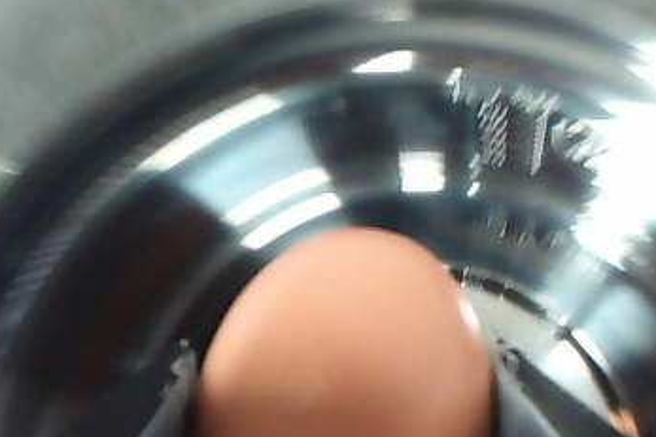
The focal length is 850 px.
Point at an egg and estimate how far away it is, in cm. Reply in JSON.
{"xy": [343, 409], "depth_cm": 10.8}
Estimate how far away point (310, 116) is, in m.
0.21
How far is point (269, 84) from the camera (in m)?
0.20
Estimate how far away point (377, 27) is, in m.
0.20
